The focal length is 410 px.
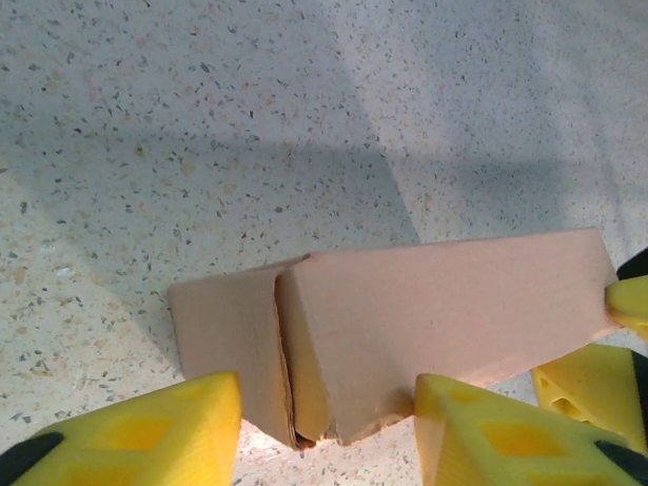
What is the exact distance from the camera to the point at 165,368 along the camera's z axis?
0.169 metres

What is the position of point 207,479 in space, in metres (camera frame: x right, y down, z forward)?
(-0.020, 0.040, 0.068)

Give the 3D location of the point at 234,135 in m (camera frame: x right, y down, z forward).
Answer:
(-0.043, -0.051, 0.195)

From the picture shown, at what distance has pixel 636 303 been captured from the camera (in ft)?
0.480

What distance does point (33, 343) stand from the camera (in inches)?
5.73

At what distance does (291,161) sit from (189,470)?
0.169 m

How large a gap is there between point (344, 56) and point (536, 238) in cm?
15.5

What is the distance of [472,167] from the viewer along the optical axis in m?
0.290

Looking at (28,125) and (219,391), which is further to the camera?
(28,125)

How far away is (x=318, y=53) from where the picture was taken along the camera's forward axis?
226 millimetres

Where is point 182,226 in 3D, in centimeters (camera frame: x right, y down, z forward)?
(-6.2, -0.7, 17.8)

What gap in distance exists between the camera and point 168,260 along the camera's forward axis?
174 mm

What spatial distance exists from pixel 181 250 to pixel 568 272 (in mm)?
153

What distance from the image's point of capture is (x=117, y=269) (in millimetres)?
163

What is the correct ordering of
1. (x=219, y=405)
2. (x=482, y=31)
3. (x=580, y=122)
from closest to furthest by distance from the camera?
(x=219, y=405) → (x=482, y=31) → (x=580, y=122)

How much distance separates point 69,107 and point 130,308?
0.272 feet

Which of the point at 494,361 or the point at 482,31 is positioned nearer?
the point at 494,361

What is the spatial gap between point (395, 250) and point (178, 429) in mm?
65

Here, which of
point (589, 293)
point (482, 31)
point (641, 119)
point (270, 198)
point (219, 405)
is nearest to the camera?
point (219, 405)

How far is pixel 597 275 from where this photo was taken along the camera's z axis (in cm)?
15.7

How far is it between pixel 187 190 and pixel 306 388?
120mm

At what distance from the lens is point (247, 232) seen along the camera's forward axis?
0.636ft

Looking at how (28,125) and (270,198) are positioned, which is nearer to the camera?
(28,125)
